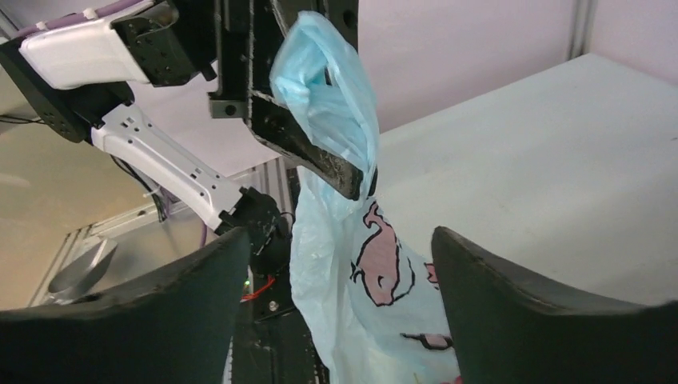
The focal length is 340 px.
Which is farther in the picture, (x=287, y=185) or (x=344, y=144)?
(x=287, y=185)

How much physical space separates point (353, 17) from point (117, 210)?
3.086ft

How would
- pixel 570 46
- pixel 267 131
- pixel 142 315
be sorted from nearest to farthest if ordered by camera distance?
pixel 142 315, pixel 267 131, pixel 570 46

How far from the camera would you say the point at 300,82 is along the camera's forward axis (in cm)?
11.8

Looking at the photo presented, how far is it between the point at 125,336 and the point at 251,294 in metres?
0.503

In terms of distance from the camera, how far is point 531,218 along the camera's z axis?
50.2cm

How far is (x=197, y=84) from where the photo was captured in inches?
27.04

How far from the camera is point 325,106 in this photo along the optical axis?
0.400 ft

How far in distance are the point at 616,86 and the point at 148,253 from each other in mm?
987

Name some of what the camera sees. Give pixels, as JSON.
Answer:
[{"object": "hanging bag film", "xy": [352, 273]}]

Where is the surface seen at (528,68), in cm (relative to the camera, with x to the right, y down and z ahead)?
(43.7, -29.3, 80.0)

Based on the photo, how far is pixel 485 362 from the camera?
0.096 metres

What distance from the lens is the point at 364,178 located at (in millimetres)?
135

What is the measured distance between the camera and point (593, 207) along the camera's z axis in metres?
0.484

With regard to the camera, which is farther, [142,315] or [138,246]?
[138,246]

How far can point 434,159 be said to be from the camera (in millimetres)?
655

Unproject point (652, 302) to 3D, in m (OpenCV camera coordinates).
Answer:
(0.347, 0.121, 0.380)

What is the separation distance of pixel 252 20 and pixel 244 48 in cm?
2.2
